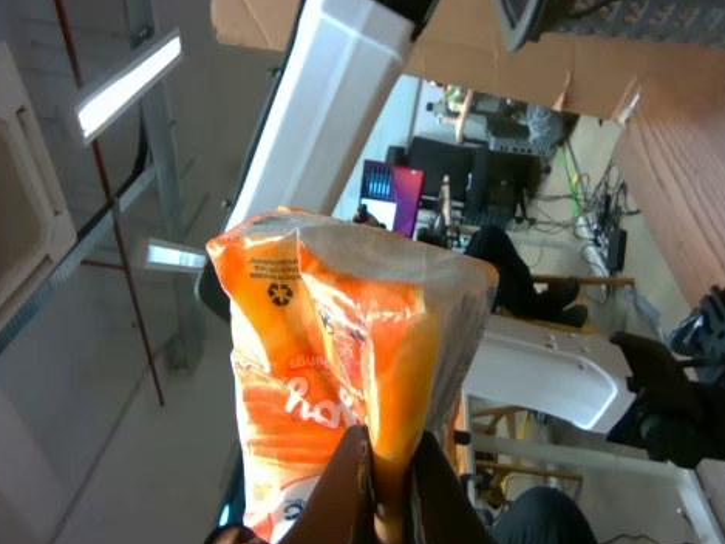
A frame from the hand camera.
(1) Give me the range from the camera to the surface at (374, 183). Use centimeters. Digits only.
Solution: 241.4
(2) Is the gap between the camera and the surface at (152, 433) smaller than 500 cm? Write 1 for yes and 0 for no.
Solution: 1
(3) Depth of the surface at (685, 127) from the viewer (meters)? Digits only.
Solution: 0.607
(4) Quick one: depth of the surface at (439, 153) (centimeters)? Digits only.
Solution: 287.8
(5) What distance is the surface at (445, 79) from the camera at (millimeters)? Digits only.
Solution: 700
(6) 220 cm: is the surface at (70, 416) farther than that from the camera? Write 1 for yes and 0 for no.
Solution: 1
